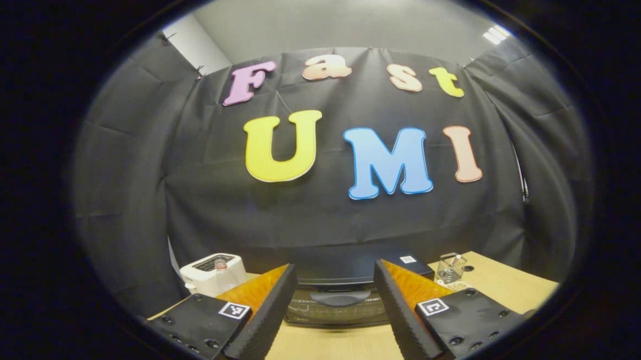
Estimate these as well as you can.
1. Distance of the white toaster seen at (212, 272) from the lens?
14.9 inches or so.
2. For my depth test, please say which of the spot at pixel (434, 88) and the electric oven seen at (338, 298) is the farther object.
I think the spot at pixel (434, 88).
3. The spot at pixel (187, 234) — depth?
26.6 inches or so.
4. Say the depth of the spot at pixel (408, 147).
Looks like 26.0 inches.
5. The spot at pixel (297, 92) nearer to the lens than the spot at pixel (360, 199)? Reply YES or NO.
NO.
